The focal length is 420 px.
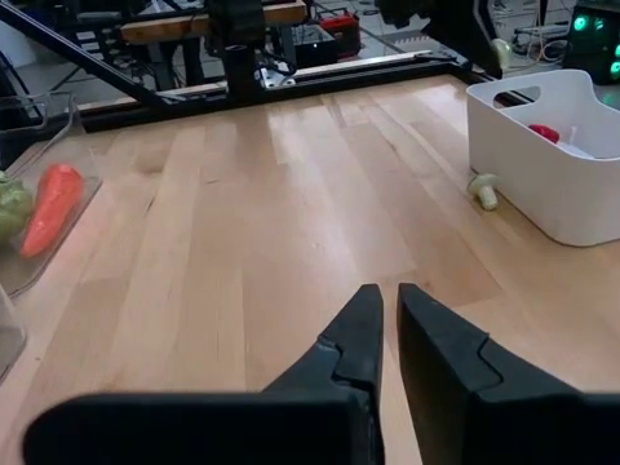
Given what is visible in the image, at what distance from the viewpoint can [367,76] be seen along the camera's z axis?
731 mm

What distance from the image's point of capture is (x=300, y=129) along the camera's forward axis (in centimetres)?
60.5

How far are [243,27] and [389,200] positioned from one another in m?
0.403

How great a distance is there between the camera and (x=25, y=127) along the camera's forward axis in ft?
1.976

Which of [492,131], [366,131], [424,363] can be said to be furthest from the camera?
[366,131]

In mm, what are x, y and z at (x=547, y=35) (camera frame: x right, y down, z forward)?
(2102, -1750, 3568)

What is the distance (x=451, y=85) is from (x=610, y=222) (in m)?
0.445

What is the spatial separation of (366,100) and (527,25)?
161.26 inches

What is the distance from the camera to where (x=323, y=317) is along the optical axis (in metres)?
0.300

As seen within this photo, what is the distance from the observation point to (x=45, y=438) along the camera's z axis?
0.041m

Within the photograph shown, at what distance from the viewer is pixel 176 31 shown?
1843 mm

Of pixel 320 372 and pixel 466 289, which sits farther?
pixel 466 289

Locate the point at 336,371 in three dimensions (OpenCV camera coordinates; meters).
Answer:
(0.004, 0.021, 0.064)

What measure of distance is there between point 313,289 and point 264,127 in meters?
0.375

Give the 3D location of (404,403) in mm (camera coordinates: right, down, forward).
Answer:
(54, 97, 235)

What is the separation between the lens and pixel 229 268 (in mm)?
362

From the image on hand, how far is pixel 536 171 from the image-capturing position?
12.63 inches

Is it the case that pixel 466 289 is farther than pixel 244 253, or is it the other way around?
pixel 244 253

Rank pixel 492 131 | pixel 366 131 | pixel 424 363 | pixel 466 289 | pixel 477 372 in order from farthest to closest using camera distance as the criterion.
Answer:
pixel 366 131
pixel 492 131
pixel 466 289
pixel 424 363
pixel 477 372

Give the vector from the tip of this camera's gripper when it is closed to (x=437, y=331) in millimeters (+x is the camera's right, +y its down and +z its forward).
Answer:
(3, -1, -31)

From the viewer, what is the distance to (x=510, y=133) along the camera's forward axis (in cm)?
34.4

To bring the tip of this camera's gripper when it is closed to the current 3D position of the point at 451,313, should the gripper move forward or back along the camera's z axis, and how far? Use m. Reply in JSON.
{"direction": "back", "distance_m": 0.024}

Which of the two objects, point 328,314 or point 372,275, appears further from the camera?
point 372,275

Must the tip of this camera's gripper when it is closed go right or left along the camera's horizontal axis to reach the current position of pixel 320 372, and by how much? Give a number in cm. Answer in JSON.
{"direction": "left", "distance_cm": 1.8}

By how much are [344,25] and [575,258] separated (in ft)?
12.331

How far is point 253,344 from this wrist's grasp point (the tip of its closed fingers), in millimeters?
199

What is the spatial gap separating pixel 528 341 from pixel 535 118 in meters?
0.299
